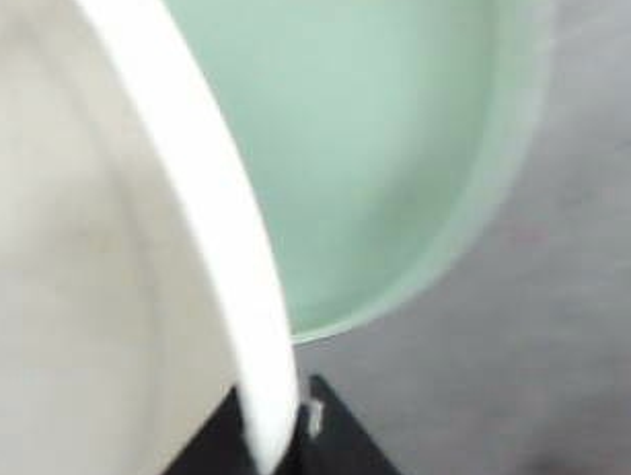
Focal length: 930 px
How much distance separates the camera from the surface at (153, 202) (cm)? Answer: 14 cm.
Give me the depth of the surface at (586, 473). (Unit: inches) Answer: 15 in.
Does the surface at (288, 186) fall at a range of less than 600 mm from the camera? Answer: Yes.
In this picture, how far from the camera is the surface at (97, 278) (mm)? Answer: 160 mm.
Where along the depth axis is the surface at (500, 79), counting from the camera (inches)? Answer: 11 in.
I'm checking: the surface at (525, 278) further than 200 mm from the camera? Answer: Yes.
